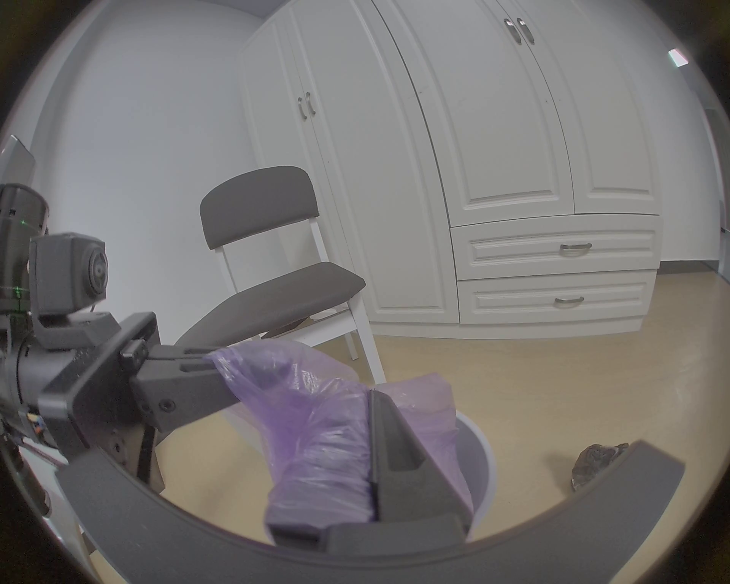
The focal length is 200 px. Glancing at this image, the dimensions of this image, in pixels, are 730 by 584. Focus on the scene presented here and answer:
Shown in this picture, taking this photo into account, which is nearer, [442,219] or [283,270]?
[442,219]

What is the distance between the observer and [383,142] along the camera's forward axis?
547 millimetres

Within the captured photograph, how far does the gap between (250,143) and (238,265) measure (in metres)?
0.682

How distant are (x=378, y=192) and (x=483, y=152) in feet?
1.168

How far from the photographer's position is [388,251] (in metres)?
0.722

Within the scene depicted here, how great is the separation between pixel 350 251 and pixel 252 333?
57.7 centimetres

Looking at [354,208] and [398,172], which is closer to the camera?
[398,172]

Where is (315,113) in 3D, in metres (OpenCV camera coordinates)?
(-0.192, -0.689, 0.582)

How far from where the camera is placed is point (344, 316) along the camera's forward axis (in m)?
0.358

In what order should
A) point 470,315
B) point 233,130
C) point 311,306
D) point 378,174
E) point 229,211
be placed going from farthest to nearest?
point 233,130 > point 470,315 > point 378,174 > point 229,211 > point 311,306

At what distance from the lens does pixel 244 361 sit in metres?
0.074

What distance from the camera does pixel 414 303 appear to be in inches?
30.35

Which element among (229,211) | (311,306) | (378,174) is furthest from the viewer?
(378,174)

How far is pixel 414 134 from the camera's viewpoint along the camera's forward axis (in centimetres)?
49.7

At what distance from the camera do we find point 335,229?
0.782 m

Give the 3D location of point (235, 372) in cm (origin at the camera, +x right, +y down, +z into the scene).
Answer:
(-5.5, 3.4, 7.1)

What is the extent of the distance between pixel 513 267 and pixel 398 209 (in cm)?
42.3

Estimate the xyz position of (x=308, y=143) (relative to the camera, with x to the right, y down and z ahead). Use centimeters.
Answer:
(-22.3, -59.3, 65.5)

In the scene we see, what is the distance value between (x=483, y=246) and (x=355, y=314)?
474mm

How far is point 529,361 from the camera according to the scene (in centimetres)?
52.1

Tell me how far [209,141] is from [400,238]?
1.111 m

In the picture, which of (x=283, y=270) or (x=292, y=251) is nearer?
(x=292, y=251)

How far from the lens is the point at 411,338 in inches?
33.64
